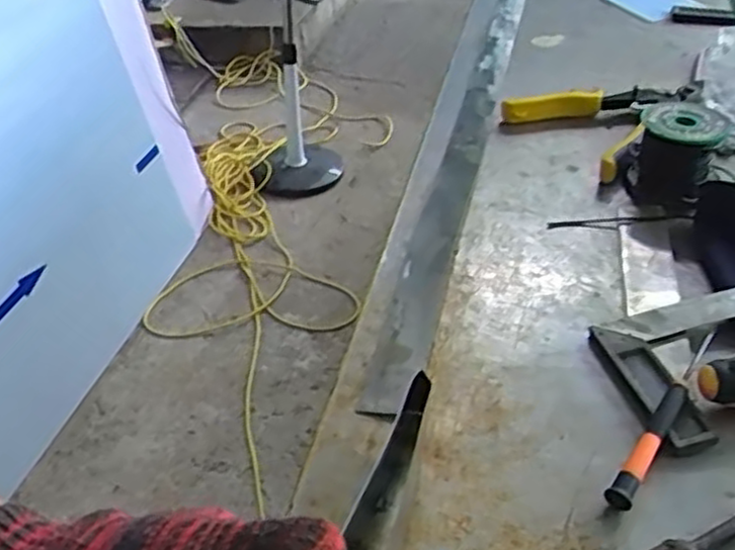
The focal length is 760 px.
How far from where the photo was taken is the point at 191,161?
198.3 cm

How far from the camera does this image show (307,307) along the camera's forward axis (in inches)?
69.40

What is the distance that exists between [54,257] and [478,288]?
1702mm

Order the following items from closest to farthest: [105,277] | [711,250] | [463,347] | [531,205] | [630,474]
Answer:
[630,474]
[463,347]
[711,250]
[531,205]
[105,277]

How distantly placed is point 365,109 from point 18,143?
1.143 m

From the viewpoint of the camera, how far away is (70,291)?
6.565ft

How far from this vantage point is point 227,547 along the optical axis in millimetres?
218

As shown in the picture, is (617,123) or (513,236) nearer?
(513,236)

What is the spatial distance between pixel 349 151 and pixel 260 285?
751 mm

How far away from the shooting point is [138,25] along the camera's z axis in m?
1.726

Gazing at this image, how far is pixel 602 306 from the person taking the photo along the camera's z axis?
0.556 metres

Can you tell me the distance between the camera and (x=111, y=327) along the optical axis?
200.8 centimetres

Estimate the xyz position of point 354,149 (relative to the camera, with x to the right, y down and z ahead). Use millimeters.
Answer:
(-41, -410, 2487)

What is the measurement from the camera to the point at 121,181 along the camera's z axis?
1.887 meters

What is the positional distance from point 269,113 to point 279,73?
0.586ft

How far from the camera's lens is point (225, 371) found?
160.8 cm

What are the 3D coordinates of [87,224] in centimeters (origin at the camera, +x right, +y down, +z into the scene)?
(-71.8, -12.9, 196.1)

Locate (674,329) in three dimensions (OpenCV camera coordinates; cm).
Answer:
(21.2, 3.7, 52.8)

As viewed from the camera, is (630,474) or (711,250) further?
(711,250)

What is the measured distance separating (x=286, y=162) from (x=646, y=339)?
186.0 cm

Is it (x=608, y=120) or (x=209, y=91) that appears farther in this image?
(x=209, y=91)

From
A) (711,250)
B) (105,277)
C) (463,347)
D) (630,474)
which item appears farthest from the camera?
(105,277)

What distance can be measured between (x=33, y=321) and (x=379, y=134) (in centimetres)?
120.5
